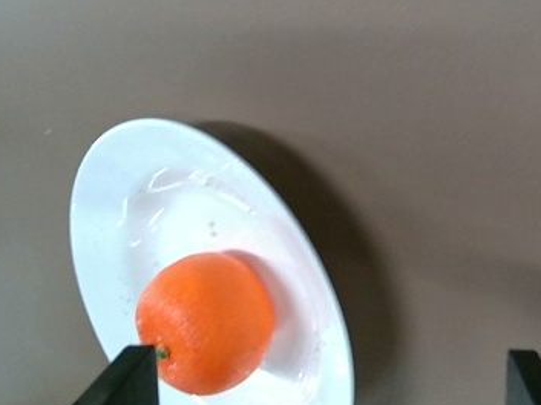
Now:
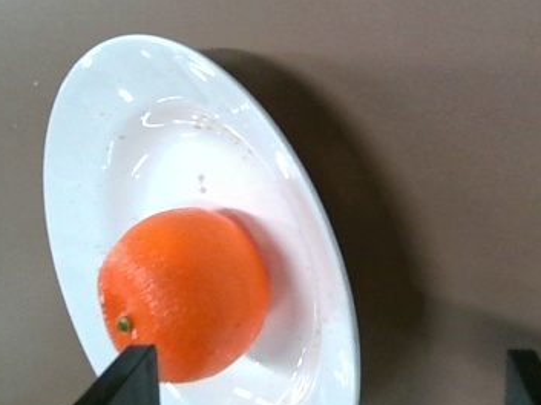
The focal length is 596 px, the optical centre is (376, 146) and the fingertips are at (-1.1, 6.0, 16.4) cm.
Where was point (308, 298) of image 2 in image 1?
[308, 322]
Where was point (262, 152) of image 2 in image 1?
[264, 209]
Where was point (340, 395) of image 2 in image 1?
[338, 396]
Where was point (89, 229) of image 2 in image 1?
[112, 264]
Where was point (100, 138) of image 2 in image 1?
[119, 195]
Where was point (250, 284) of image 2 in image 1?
[261, 314]
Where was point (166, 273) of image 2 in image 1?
[196, 313]
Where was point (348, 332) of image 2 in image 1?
[344, 353]
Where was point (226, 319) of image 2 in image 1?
[244, 345]
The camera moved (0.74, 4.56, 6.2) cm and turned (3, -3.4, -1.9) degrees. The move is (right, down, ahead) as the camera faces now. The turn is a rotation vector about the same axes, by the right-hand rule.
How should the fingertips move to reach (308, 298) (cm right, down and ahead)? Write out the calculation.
Same point in image 1: (308, 322)
Lens distortion: small
With the camera's turn undone = (308, 322) rotated by (-3, 3.4, 1.9) degrees = (336, 354)
Disparity in y = 354 - 298 = 56 px
Pixels from centre = 354 - 146 = 208 px
Depth = (focal length * move down - pixels from centre * move ahead) / disparity = (596 * 4.56 - 208 * 6.2) / 56 = (2717.76 - 1289.6) / 56 = 1428.16 / 56 = 25.5 cm
Right of the camera = (x - centre x) * depth / focal length = (308 - 376) * 25.5 / 596 = -2.9 cm
Down from the camera = (y - centre y) * depth / focal length = (298 - 146) * 25.5 / 596 = 6.5 cm
Offset = (right, down, depth) - fingertips = (-2.9, 6.5, 25.5) - (-1.1, 6.0, 16.4) = (-1.8, 0.5, 9.1) cm
Is that point where the fingertips would close? no
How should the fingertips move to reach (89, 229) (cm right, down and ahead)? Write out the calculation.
Same point in image 1: (112, 264)
Lens distortion: small
With the camera's turn undone = (112, 264) rotated by (-3, 3.4, 1.9) degrees = (146, 285)
Disparity in x = 146 - 89 = 57 px
Pixels from centre = 146 - 376 = -230 px
Depth = (focal length * move right - pixels from centre * move ahead) / disparity = (596 * 0.74 - (-230) * 6.2) / 57 = (441.04 - (-1426)) / 57 = 1867.04 / 57 = 32.8 cm
Right of the camera = (x - centre x) * depth / focal length = (89 - 376) * 32.8 / 596 = -15.8 cm
Down from the camera = (y - centre y) * depth / focal length = (229 - 146) * 32.8 / 596 = 4.6 cm
Offset = (right, down, depth) - fingertips = (-15.8, 4.6, 32.8) - (-1.1, 6.0, 16.4) = (-14.7, -1.4, 16.4) cm
Is that point where the fingertips would close? no
